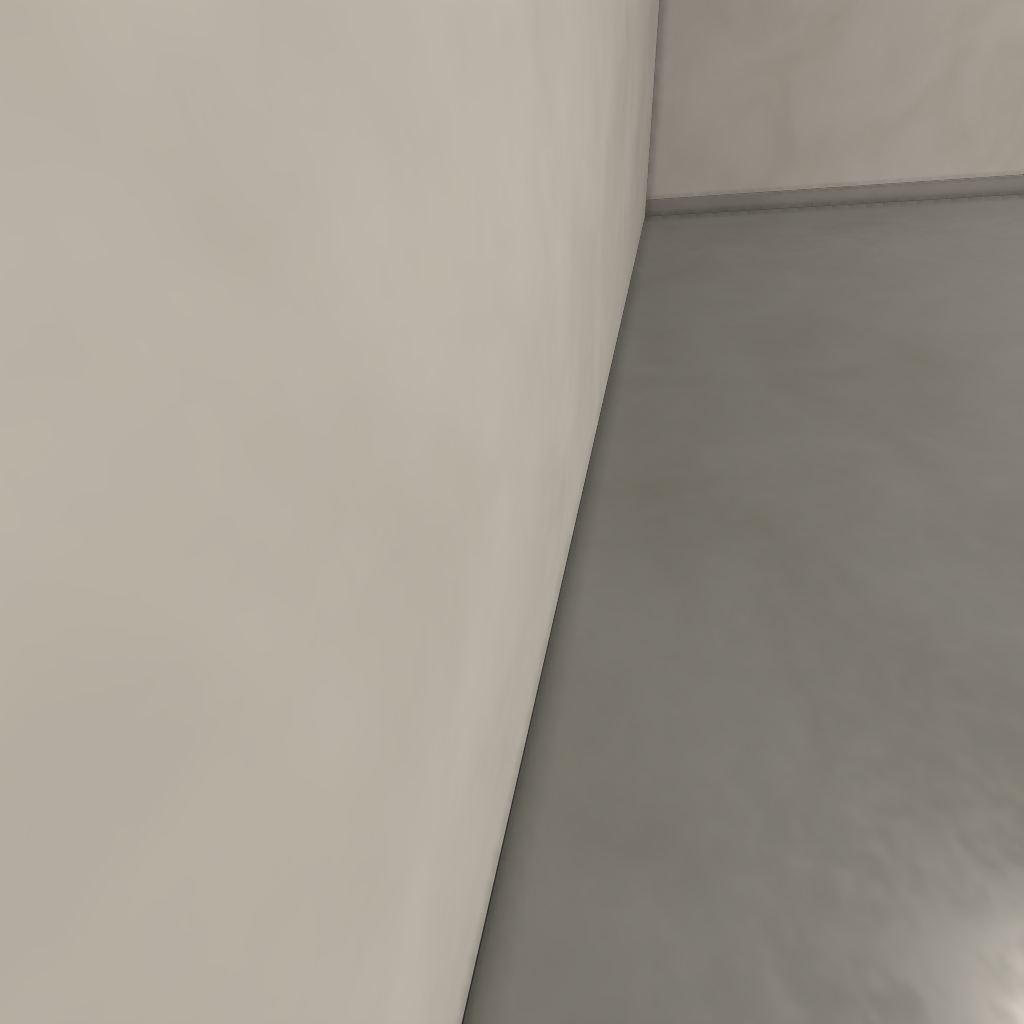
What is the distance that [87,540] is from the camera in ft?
0.360

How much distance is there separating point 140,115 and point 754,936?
71.9cm

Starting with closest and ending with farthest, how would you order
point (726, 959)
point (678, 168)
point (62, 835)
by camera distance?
point (62, 835), point (726, 959), point (678, 168)

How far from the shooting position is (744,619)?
745mm

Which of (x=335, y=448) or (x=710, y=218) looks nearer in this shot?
(x=335, y=448)

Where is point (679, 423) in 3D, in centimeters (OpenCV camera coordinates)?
(38.9, -20.5, 113.0)

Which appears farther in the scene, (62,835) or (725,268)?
(725,268)

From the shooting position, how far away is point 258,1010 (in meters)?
0.181

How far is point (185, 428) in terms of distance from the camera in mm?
130

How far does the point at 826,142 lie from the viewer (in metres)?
2.073

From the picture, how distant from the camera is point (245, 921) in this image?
6.69 inches

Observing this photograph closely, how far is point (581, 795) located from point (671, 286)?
5.522 ft

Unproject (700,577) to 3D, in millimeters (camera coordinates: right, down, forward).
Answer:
(314, 109, 811)

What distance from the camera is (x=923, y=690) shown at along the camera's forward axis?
2.103ft

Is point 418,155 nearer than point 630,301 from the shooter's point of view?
Yes

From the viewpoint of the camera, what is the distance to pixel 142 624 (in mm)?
124

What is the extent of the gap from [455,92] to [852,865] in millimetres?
767

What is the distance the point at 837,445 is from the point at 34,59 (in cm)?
119.9

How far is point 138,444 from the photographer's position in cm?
11.9

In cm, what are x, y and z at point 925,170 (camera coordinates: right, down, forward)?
(174.6, -144.2, 205.7)

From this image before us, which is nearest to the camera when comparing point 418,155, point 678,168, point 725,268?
point 418,155

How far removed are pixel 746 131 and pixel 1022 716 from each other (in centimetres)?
245.8

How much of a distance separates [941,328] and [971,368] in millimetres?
222
